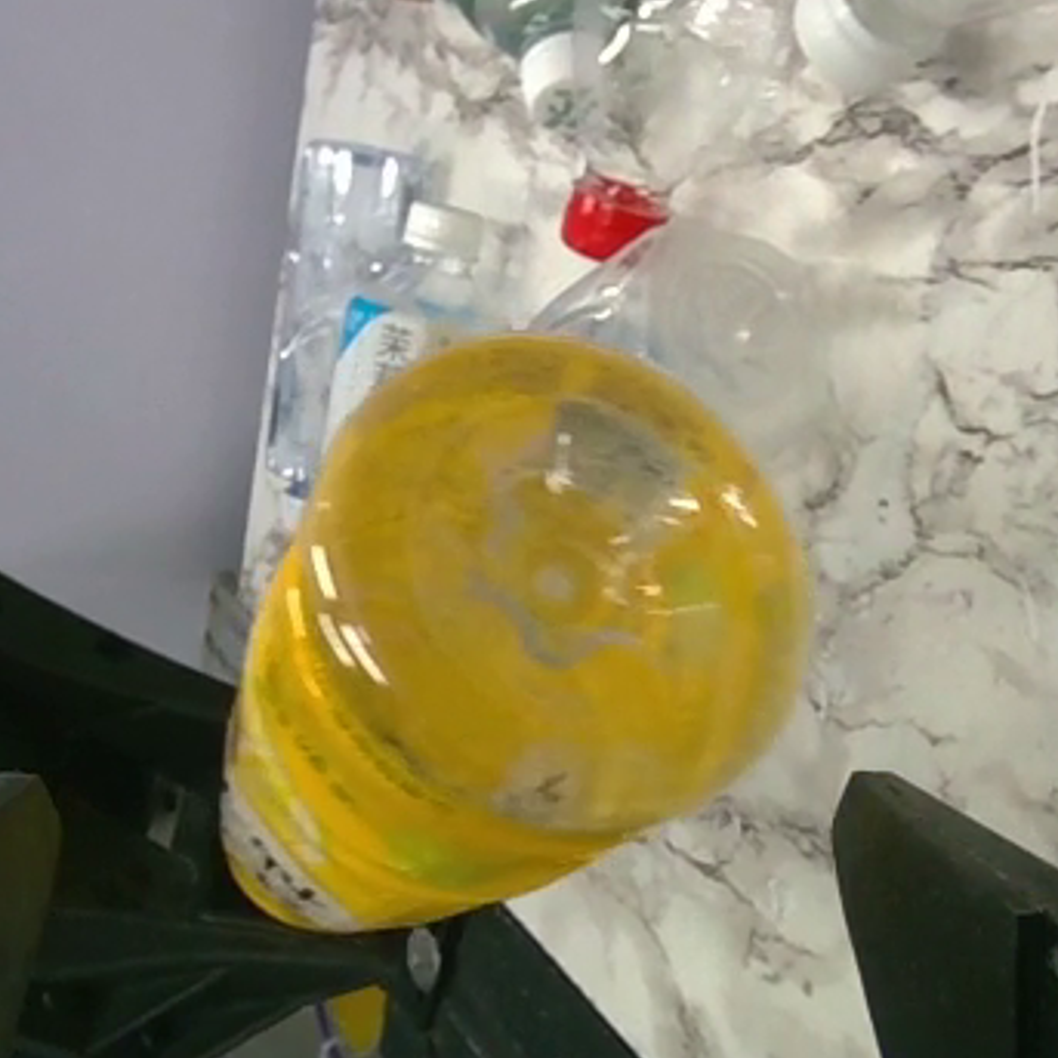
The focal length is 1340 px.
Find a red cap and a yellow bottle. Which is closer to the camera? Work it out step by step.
Red cap: pixel (609, 217), depth ≈ 40.2 cm
Yellow bottle: pixel (529, 633), depth ≈ 16.7 cm
Compare the depths: 16.7 < 40.2
Answer: yellow bottle
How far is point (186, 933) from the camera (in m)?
0.30
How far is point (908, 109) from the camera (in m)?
0.35
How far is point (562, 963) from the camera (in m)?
0.50
